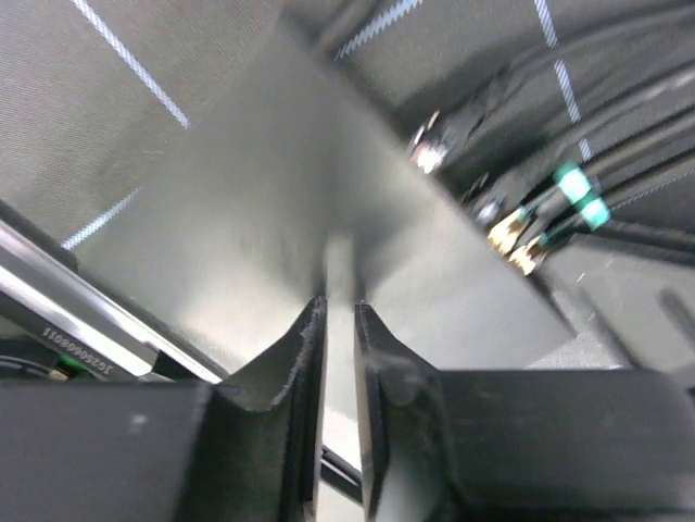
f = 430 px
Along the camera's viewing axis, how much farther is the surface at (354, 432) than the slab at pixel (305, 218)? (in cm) 9.7cm.
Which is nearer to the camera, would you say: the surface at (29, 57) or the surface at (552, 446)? The surface at (552, 446).
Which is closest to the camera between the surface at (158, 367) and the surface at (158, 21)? The surface at (158, 21).
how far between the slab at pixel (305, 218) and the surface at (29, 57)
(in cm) 9.3cm.
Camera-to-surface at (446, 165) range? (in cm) 15.1cm.
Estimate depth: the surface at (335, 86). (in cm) 12.1cm.
